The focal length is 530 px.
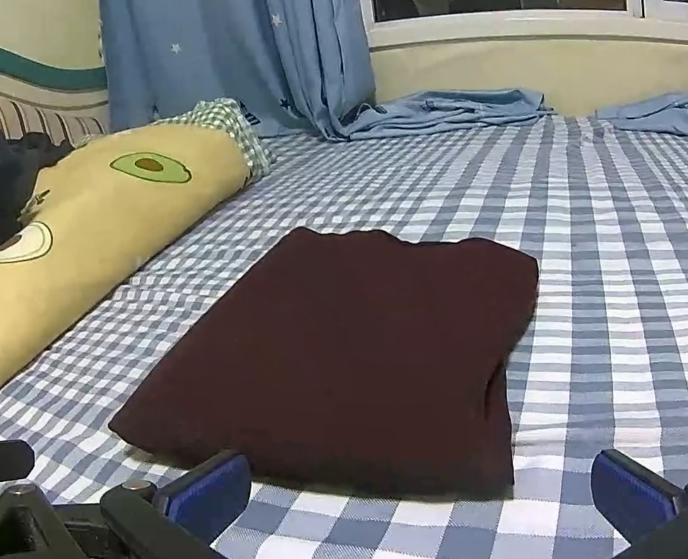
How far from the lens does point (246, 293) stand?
1.675 ft

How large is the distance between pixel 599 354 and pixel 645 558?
358 mm

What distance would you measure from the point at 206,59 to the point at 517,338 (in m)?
1.465

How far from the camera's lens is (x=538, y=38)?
1247 millimetres

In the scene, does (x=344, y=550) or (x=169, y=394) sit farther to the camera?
(x=169, y=394)

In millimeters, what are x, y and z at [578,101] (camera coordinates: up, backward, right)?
(501, -1276, 617)

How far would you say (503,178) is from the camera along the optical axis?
84.1 cm

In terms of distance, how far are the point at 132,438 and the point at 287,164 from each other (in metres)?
0.951

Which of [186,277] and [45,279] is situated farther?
[186,277]

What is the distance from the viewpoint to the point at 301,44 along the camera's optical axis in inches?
50.85

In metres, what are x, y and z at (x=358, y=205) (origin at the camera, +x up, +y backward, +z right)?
(0.118, -0.827, 0.021)

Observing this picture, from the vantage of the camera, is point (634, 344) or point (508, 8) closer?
point (634, 344)

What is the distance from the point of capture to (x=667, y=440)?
0.276m

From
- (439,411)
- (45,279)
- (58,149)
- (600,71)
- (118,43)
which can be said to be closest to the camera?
(439,411)

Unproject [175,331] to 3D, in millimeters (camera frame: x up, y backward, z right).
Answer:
(-53, -552, -184)

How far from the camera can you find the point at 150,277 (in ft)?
2.354

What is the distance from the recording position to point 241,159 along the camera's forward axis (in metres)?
1.013

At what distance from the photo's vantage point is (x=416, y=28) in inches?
53.24

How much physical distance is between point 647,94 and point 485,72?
45.0cm

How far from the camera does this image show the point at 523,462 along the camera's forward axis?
0.293 metres

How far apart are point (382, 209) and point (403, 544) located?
1.896ft

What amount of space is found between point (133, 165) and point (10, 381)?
1.394 ft

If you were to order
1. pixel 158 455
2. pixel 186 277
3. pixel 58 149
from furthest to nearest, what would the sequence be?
pixel 58 149
pixel 186 277
pixel 158 455
